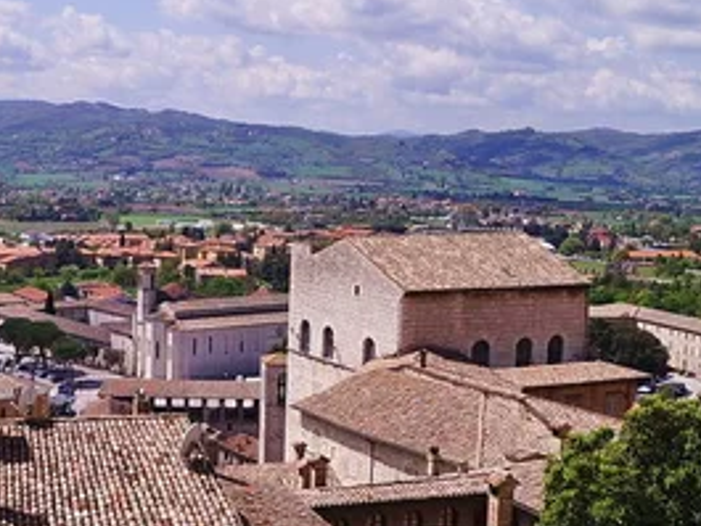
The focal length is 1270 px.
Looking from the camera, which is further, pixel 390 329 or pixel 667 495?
pixel 390 329

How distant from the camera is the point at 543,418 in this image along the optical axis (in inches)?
1158

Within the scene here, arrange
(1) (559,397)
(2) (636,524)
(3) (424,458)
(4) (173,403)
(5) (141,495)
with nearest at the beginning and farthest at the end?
(5) (141,495), (2) (636,524), (3) (424,458), (1) (559,397), (4) (173,403)

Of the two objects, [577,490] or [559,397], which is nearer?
[577,490]

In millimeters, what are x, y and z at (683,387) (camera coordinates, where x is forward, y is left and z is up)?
(81012, -20770, -7797)

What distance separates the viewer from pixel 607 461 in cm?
1981

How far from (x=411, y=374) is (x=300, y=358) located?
972cm

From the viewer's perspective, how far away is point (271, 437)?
48.4 meters

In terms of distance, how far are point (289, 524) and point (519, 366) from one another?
2208cm

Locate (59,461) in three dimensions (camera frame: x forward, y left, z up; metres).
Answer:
(16.88, 3.93, -2.69)

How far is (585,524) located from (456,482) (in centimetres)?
489

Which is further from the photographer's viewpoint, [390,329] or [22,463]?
[390,329]

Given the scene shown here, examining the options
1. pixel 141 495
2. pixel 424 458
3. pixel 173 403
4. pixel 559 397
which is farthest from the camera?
pixel 173 403

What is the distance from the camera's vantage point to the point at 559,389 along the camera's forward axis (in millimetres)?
35744

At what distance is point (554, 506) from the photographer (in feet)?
65.1

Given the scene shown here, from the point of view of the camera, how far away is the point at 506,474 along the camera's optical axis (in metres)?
19.8

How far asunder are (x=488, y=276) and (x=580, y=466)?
19.9 metres

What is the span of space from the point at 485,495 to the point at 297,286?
2061cm

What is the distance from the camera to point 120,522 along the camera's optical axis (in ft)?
50.5

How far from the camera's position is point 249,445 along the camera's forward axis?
52.3 meters

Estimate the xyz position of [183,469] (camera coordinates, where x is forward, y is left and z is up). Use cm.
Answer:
(1717, 228, -282)

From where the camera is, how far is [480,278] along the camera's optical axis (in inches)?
1563

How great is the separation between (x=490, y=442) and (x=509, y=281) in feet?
39.3
